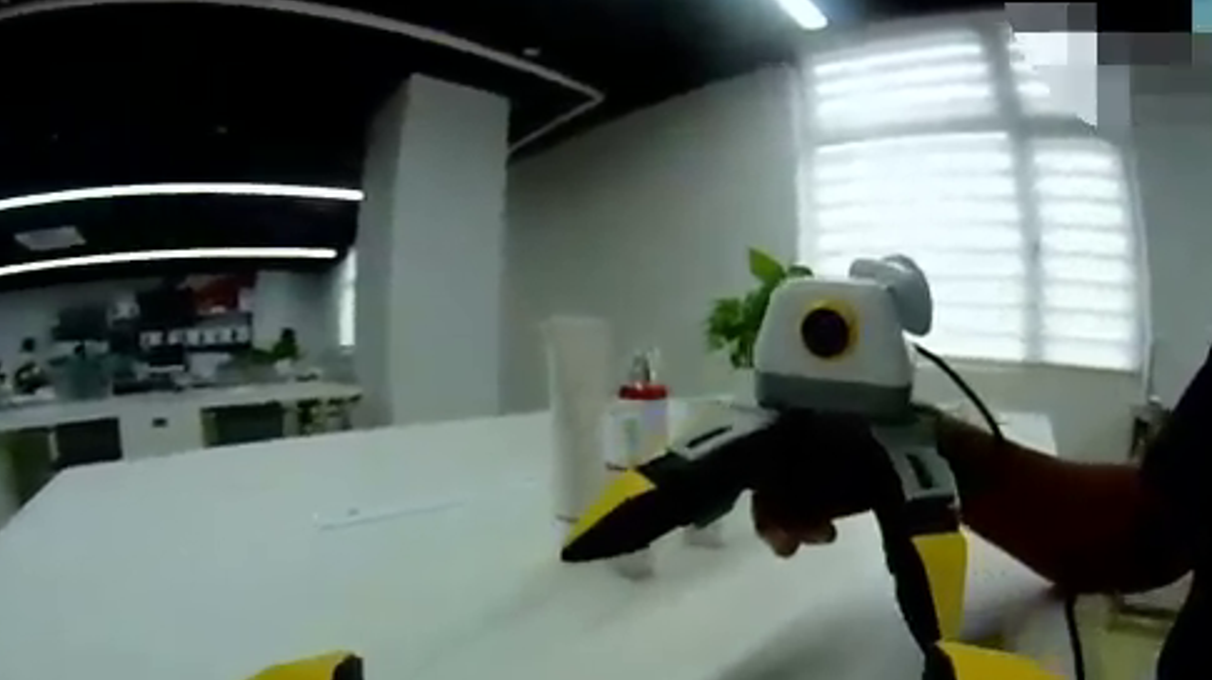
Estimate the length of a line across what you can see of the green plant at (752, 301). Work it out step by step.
Physical size ≈ 23.5 cm
Edges: (723, 348), (779, 262)
Size in pixels = √((779 - 723)² + (348 - 262)²) = 103 px
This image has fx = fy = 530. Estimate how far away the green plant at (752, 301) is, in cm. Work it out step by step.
Depth = focal length × physical size / size in pixels = 530 × 23.5 / 103 = 120.9 cm
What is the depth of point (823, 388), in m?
0.234
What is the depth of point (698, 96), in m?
2.901
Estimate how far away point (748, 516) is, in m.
0.520
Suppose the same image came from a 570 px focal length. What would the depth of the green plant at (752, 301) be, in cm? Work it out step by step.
Depth = focal length × physical size / size in pixels = 570 × 23.5 / 103 = 130.0 cm
